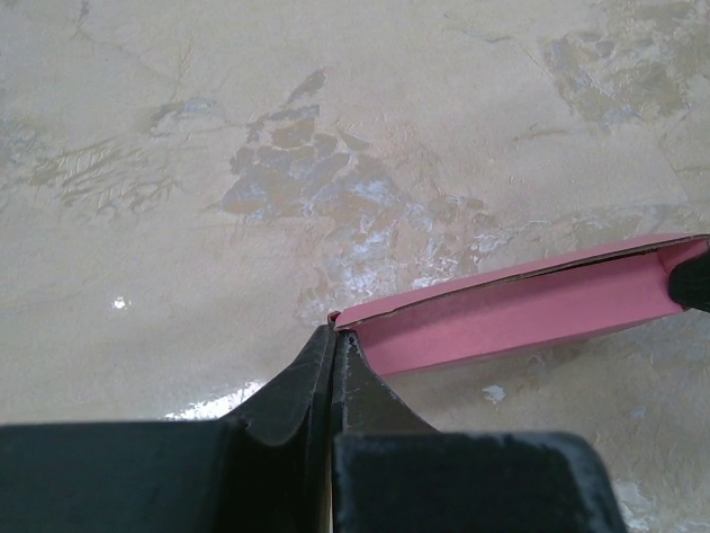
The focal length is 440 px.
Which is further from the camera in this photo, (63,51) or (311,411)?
(63,51)

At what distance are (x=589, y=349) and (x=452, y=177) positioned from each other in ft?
0.399

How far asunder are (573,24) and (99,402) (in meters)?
0.377

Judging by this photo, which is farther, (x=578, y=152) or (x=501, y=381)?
(x=578, y=152)

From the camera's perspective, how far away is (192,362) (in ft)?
0.770

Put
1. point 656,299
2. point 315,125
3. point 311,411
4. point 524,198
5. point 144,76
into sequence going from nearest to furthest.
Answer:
point 311,411 < point 656,299 < point 524,198 < point 315,125 < point 144,76

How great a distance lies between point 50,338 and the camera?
0.244m

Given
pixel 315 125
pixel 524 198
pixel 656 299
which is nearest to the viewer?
pixel 656 299

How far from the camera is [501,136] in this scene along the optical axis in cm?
27.0

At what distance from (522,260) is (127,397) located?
0.739 feet

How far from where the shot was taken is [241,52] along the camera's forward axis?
30.5 centimetres

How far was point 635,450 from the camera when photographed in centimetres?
20.8

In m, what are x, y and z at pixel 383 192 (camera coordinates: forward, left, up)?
(0.262, -0.017, 0.044)

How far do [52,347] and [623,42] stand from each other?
40.2cm

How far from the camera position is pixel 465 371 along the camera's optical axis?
8.86 inches

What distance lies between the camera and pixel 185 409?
227 millimetres

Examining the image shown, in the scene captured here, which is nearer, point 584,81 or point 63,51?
point 584,81

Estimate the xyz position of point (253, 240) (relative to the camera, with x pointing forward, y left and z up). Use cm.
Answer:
(25.6, 5.9, 1.5)

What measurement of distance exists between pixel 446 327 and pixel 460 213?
124 mm

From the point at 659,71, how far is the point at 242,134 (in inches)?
10.81

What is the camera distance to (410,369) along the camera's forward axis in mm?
145

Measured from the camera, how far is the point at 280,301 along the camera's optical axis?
243 millimetres

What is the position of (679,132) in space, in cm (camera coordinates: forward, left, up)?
(26.5, -20.0, 8.3)
